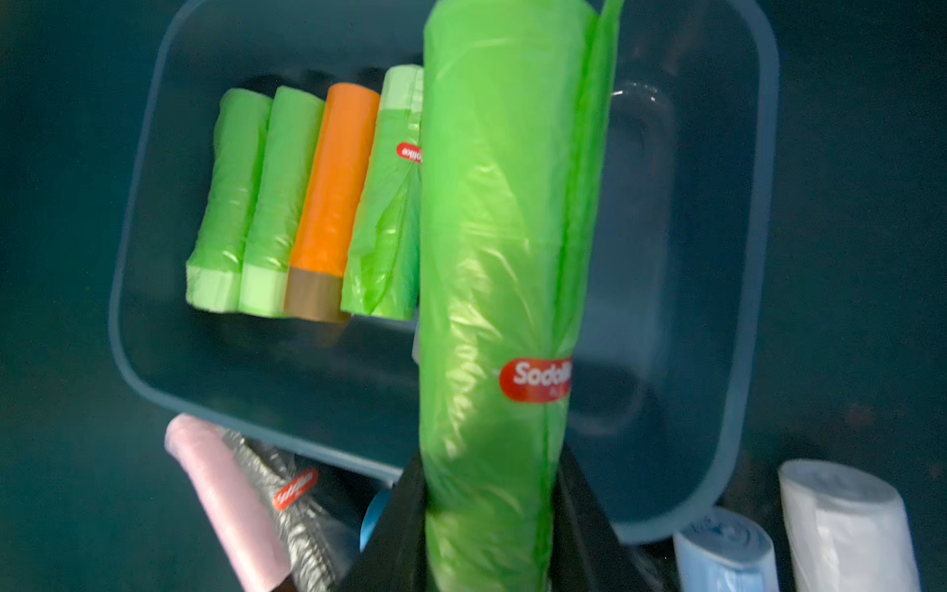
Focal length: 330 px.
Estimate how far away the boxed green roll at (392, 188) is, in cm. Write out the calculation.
Physical size ≈ 14.4 cm
Edge pixels: (377, 316), (408, 65)
Size in the image = √((408 - 377)² + (316 - 65)²) = 253 px
Depth = focal length × physical size / size in the image = 330 × 14.4 / 253 = 18.8 cm
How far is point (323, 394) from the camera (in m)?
0.21
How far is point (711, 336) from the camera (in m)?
0.15
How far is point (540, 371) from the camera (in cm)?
6.6
